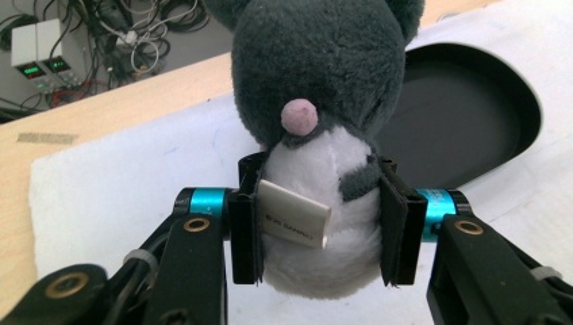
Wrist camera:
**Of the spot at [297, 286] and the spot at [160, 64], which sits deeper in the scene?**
the spot at [160, 64]

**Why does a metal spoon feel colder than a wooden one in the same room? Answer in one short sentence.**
Metal conducts heat away from your hand faster than wood does.

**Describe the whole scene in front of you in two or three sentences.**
A soft toy is held between the two black jaws of the gripper, above a work surface partly covered with a white sheet. A dark, rounded tray sits behind it on the right. In the upper left, beyond the edge of the surface, there are tangled cables and a pale box with lit green displays.

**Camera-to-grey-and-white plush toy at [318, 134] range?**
3.3in

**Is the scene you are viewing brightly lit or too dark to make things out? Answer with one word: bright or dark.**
Bright

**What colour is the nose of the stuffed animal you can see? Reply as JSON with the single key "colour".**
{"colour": "pink"}

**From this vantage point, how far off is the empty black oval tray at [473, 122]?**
12.2in

